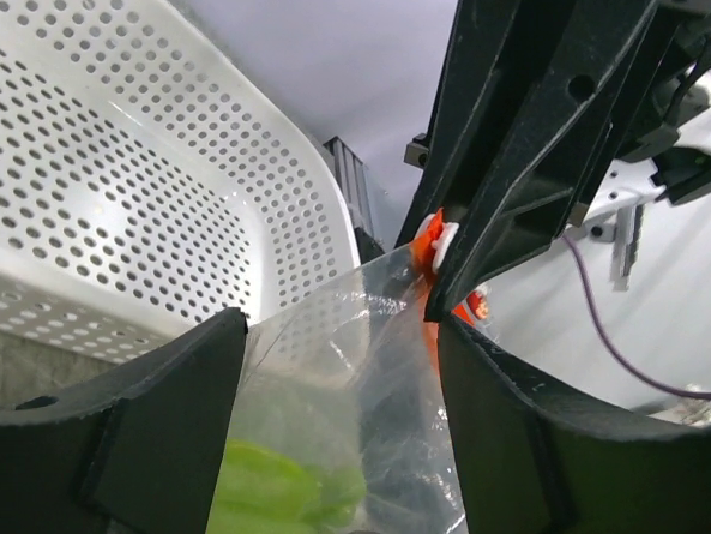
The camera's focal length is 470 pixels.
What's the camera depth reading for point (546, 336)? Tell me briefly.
Somewhere near 136.3cm.

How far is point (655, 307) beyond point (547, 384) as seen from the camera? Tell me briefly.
121.0cm behind.

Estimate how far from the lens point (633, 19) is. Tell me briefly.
Estimated at 13.0cm.

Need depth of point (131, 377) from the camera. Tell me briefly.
About 9.0cm.

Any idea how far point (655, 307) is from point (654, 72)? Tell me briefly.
It comes to 137.4cm.

